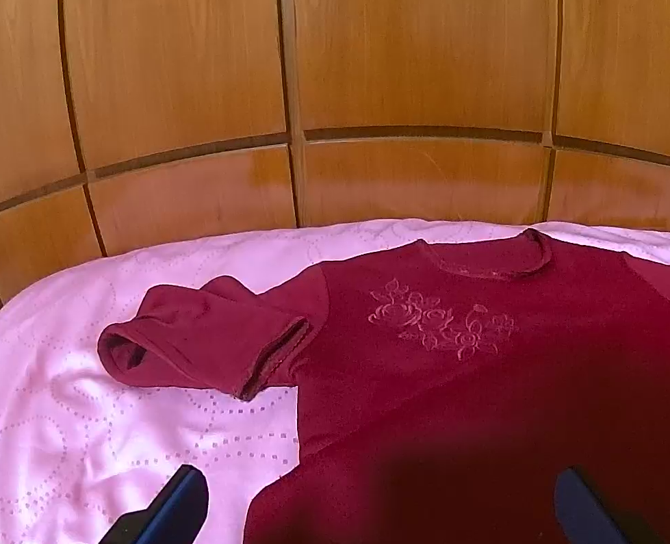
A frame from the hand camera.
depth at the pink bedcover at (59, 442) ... 11 inches
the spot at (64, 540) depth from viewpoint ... 8 inches
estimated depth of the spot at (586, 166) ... 23 inches
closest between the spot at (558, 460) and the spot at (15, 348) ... the spot at (558, 460)
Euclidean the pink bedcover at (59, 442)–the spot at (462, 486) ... 13 inches
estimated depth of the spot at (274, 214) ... 27 inches
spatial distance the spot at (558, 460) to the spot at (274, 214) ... 22 inches
